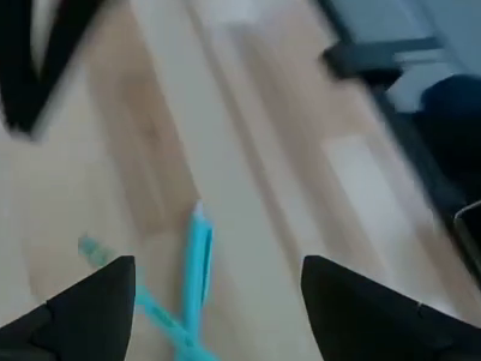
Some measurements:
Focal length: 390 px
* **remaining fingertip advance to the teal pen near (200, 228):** 81 millimeters
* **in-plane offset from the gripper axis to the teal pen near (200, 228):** 3 millimeters left; 20 millimeters down
